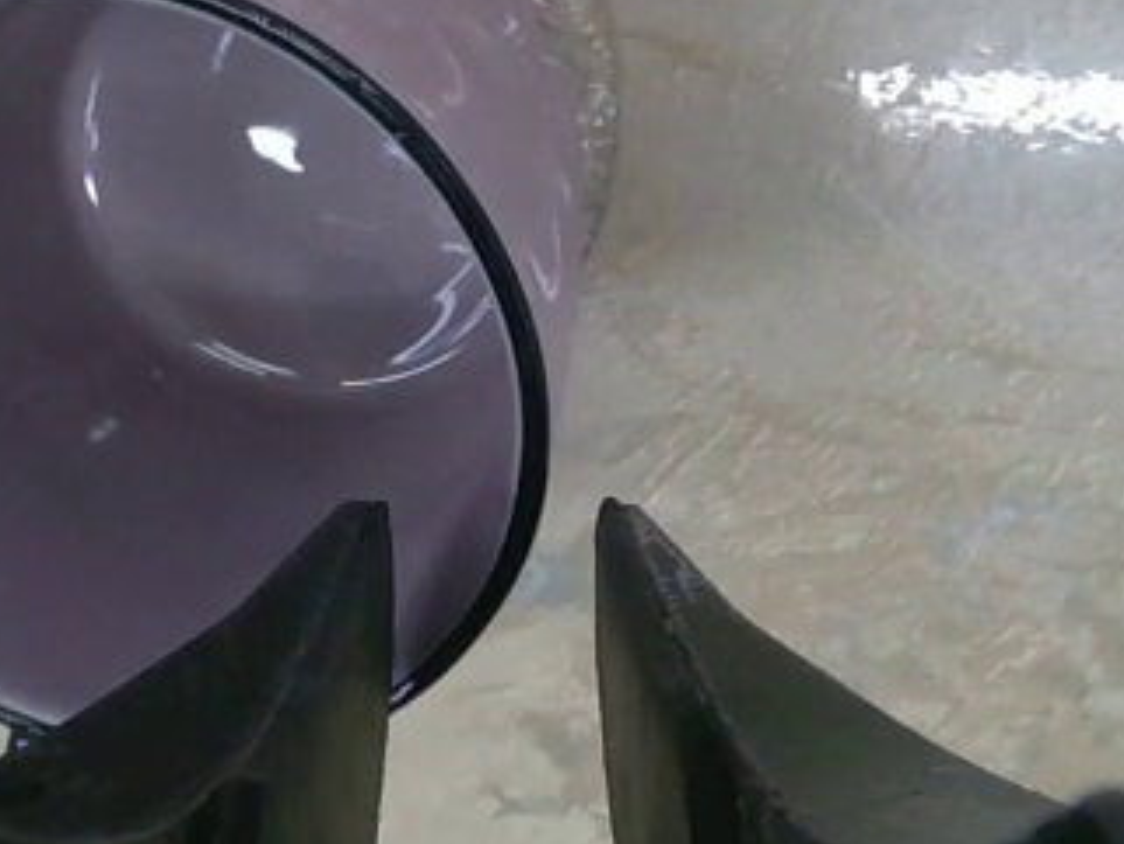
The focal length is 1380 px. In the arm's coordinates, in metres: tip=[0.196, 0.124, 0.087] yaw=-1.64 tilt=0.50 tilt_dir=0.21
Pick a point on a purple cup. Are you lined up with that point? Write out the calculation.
Purple cup: pixel (120, 250)
Going straight down, the gripper lands at: (491, 533)
Error right in the picture ≈ -0.070 m
Error up in the picture ≈ 0.008 m
Picture right, in the arm's axes = (cos(yaw), sin(yaw)) = (cos(-1.64), sin(-1.64)) = (-0.069, -0.998)
Picture up, in the arm's axes = (-sin(yaw), cos(yaw)) = (0.998, -0.069)
Move = error right × picture right + error up × picture up = -0.070 × (-0.069, -0.998) + 0.008 × (0.998, -0.069) = (0.013, 0.069) m
Target = tip + move = (0.196, 0.124) + (0.013, 0.069) = (0.209, 0.193) m
Distance to move = √(0.013² + 0.069²) = 0.070 m
Lined up (within 0.02 m)? 0.070 ≥ 0.02, so no
